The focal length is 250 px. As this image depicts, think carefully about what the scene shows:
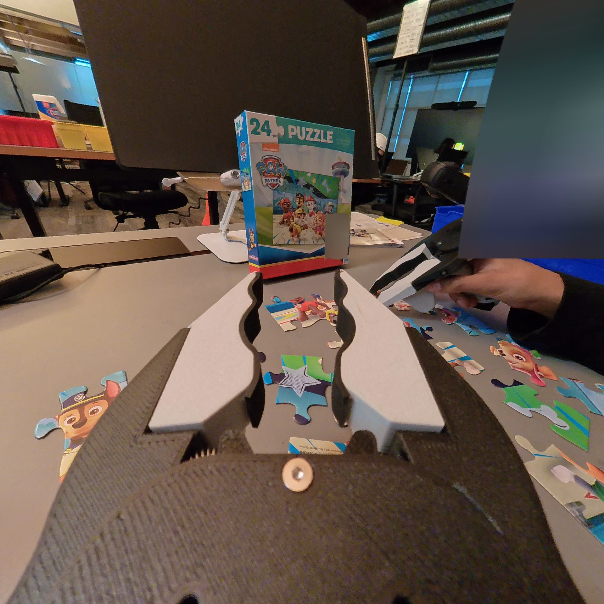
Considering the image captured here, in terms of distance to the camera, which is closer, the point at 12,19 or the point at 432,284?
the point at 432,284

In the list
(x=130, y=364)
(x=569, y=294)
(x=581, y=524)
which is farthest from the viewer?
(x=569, y=294)

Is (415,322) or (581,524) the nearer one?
(581,524)

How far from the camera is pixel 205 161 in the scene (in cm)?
34.5

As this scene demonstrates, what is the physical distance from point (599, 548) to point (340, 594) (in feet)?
0.740

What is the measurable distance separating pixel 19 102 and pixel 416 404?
196.94 inches

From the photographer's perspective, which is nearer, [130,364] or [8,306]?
[130,364]

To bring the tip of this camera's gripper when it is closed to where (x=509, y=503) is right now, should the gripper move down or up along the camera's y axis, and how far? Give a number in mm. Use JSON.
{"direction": "down", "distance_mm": 54}

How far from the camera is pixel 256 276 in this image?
0.127 meters

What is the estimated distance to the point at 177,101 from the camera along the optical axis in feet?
1.050

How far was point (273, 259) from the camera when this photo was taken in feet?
1.245

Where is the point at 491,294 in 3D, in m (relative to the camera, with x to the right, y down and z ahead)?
(0.221, -0.008, 0.295)

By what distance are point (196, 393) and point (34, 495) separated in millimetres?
165

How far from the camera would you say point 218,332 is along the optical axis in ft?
0.301

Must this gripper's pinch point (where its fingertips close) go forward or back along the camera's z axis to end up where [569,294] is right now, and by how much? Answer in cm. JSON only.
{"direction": "forward", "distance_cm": 12.2}

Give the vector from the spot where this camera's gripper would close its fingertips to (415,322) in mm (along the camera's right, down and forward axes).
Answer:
(151, 41, 185)

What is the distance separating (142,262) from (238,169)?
0.219m

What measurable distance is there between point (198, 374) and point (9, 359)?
0.270m

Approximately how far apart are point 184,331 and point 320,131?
37.9 centimetres

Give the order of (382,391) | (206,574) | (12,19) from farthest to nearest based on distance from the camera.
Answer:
(12,19), (382,391), (206,574)

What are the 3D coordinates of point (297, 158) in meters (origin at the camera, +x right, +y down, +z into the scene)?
(-0.007, -0.202, 0.356)

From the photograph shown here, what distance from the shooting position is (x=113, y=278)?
1.176 ft

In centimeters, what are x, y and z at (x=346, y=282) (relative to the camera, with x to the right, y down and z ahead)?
(2.2, -1.0, 12.3)

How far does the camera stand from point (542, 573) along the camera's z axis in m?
0.042

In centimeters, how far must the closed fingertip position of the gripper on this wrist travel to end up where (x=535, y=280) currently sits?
28.5

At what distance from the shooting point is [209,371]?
7.7cm

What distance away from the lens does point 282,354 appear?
261mm
